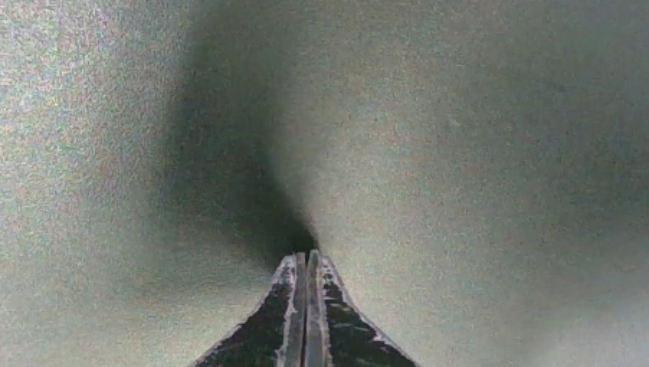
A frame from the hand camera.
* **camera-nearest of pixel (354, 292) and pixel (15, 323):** pixel (15, 323)
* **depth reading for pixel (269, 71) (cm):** 14
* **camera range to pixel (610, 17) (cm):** 15
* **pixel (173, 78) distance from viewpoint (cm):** 13
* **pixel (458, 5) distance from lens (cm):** 14
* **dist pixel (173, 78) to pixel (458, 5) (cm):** 7
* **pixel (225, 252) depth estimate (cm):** 14
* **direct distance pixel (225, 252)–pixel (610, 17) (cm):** 11
